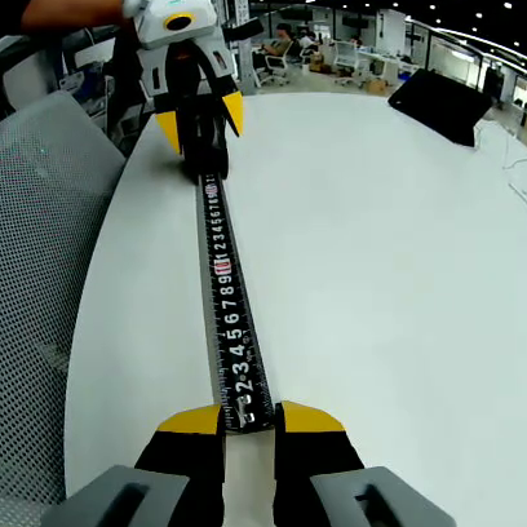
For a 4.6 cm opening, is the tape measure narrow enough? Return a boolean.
True

